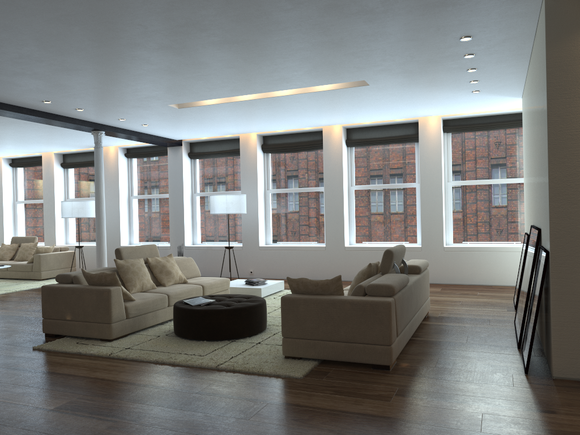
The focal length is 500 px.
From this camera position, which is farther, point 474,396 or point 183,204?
point 183,204

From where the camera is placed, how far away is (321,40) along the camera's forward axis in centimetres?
485

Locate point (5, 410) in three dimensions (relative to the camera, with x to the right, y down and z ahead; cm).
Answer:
(-199, 135, 351)

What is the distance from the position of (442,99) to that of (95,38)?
16.6 ft

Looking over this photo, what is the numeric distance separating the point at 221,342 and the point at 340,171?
533 centimetres

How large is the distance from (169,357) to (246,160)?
635cm

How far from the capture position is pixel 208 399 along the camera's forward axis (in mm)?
3635

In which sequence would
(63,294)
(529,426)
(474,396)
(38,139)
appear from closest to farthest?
1. (529,426)
2. (474,396)
3. (63,294)
4. (38,139)

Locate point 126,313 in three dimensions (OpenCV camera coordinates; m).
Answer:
(-1.81, 1.06, 5.53)

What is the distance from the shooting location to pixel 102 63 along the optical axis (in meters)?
5.39

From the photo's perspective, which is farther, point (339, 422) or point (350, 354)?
point (350, 354)

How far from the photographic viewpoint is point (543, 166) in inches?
169

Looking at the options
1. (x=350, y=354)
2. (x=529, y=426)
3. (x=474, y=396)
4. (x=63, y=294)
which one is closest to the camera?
(x=529, y=426)

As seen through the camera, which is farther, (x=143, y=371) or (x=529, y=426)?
(x=143, y=371)

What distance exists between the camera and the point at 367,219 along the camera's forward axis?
9882 millimetres

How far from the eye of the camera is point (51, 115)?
7.86 m

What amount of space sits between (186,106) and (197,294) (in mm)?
2916

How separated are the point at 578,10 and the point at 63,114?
7.11 meters

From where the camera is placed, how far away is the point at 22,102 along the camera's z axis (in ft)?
23.4

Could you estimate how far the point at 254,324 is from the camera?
5.41 meters

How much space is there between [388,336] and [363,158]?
6.19m

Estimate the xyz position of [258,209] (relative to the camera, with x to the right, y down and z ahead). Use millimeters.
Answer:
(-653, -159, 10431)

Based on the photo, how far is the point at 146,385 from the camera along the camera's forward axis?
3974 mm
